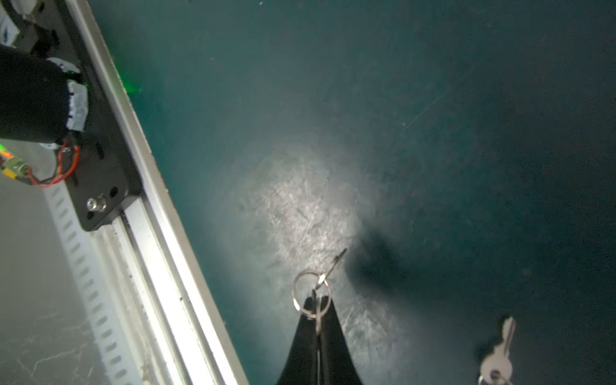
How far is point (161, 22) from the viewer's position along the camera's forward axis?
163 millimetres

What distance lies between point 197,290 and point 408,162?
6.51 inches

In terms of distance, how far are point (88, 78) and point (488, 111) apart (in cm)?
28.6

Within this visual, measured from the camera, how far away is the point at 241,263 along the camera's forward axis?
0.479ft

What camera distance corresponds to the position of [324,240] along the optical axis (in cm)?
12.8

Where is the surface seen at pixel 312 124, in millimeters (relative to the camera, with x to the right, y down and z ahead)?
(-4, -34, 128)

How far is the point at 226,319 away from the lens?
0.496 feet

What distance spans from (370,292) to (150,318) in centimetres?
17.7

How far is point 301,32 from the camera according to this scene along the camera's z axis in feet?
0.42

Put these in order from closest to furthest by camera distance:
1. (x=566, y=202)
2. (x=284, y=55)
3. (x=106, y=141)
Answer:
(x=566, y=202) < (x=284, y=55) < (x=106, y=141)

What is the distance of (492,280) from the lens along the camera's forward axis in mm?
103

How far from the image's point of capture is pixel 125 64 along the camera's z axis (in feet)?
0.58

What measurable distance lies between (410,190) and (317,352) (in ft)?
0.27

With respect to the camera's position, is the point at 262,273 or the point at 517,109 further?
the point at 262,273

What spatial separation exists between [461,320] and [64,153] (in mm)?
303

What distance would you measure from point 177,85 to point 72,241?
0.562ft

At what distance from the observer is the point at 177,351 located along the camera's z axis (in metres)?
0.17

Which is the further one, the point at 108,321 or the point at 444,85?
the point at 108,321

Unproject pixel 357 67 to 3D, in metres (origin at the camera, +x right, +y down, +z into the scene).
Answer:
(0.021, -0.061, 0.119)

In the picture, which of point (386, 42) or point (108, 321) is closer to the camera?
point (386, 42)

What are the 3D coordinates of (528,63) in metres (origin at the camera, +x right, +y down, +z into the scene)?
(0.094, -0.051, 0.097)

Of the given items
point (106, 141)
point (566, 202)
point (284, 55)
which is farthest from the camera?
point (106, 141)

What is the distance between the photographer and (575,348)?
0.10m
